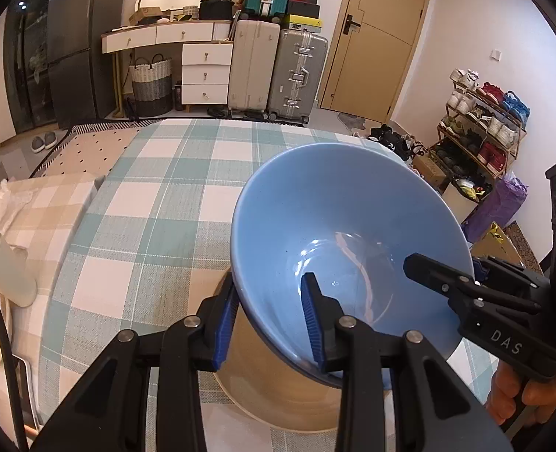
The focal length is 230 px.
How far back from the lens is the spot at x=182, y=352? [centimetres] -> 6.1 centimetres.
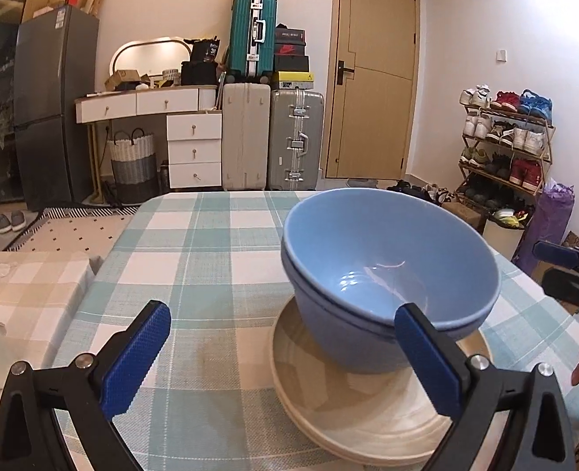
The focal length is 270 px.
How far back from the lens is the spot at x=76, y=262? [centimetres] -> 53.9 centimetres.
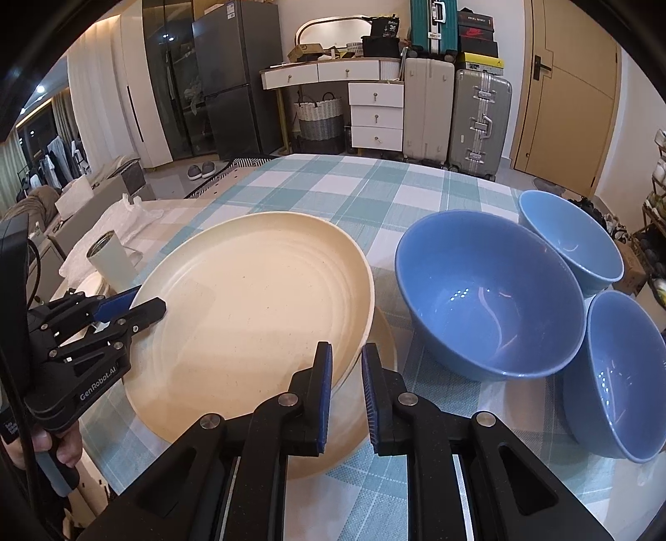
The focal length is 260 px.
How far back from the lens is the spot at x=493, y=308? [centimetres] -> 25.1 centimetres.
